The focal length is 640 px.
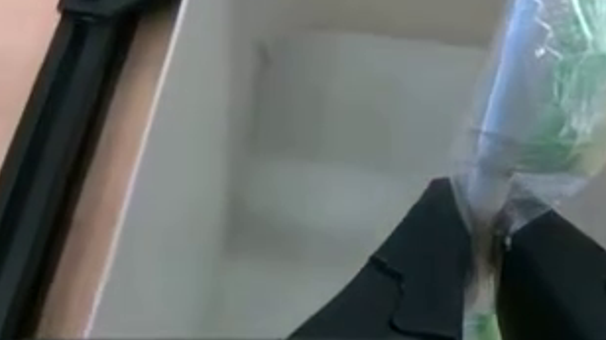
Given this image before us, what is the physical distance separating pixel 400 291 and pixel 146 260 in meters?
0.119

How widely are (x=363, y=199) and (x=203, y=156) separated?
2.46 inches

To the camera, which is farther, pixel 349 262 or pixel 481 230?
pixel 349 262

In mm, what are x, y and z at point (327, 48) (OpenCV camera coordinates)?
(10, -48, 249)

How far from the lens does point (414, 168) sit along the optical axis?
0.237m

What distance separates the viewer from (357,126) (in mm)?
245

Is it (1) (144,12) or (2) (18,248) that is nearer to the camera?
(2) (18,248)

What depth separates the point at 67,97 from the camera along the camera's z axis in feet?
0.810

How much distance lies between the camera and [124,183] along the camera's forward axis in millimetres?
245

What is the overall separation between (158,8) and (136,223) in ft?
0.425

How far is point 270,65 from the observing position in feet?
0.806

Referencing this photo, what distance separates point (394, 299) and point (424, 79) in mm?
189

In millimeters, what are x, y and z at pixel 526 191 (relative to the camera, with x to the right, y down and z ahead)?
(33, 3, 91)

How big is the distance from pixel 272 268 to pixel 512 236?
156 mm

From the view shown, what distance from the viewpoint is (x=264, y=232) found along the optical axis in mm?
233

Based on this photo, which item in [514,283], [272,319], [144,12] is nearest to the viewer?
[514,283]

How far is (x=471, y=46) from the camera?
24.6 cm

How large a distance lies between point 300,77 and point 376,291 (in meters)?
0.184

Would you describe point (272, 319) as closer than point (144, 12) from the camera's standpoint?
Yes

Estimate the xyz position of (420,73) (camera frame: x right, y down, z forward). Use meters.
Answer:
(0.046, -0.038, 0.246)

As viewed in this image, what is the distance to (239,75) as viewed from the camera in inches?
8.91

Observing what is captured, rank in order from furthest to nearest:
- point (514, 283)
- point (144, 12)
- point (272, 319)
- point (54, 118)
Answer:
1. point (144, 12)
2. point (54, 118)
3. point (272, 319)
4. point (514, 283)

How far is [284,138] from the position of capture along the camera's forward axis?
241 mm
